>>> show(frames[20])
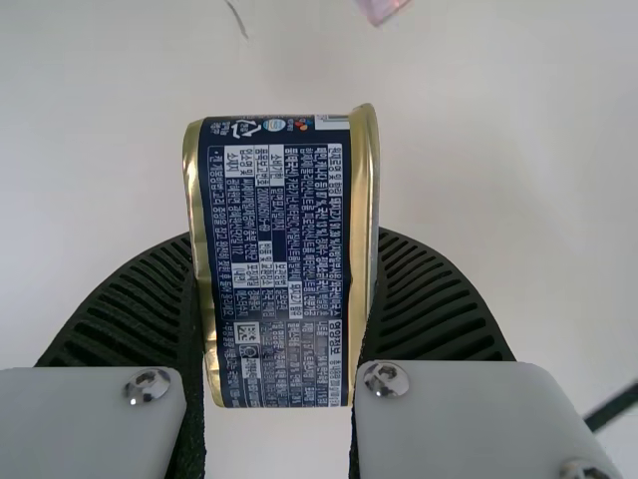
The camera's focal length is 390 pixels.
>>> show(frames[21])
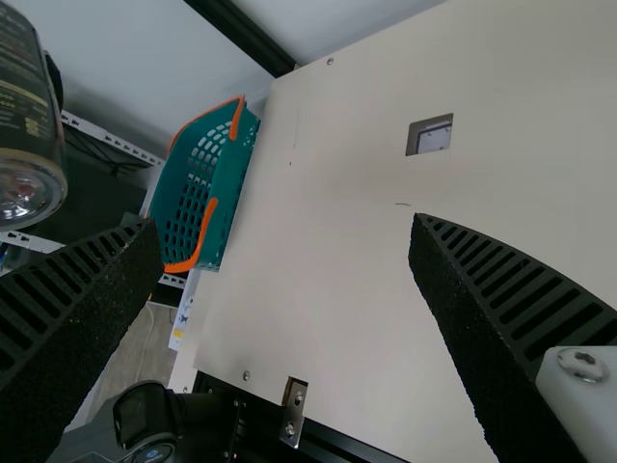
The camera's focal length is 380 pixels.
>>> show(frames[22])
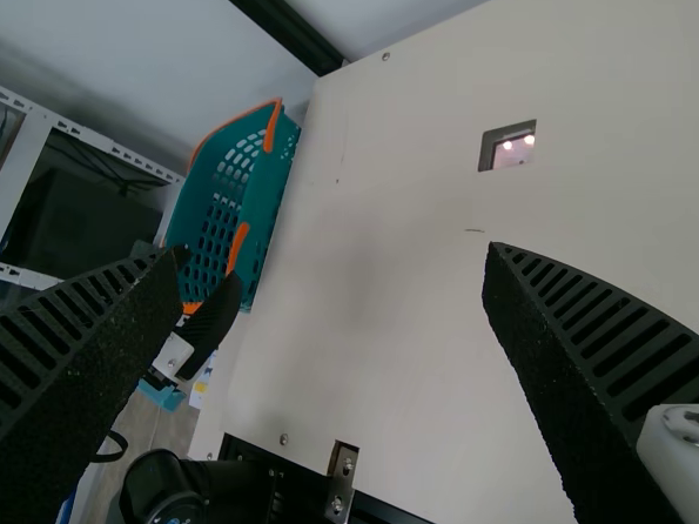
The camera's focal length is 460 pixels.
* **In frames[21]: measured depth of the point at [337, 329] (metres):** 0.490
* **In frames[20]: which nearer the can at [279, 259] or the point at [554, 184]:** can at [279, 259]
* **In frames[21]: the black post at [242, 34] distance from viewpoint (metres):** 0.712
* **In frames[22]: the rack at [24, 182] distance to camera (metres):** 1.066
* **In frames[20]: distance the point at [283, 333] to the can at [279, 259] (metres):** 0.020
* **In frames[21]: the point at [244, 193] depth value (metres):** 0.746
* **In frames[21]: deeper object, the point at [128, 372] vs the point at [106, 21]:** point at [128, 372]
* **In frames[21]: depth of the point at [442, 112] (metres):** 0.491
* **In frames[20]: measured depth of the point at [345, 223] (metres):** 0.093
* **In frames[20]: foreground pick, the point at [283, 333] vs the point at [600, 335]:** point at [283, 333]
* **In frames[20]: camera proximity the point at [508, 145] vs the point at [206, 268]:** point at [206, 268]
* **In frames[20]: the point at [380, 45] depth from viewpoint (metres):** 0.262
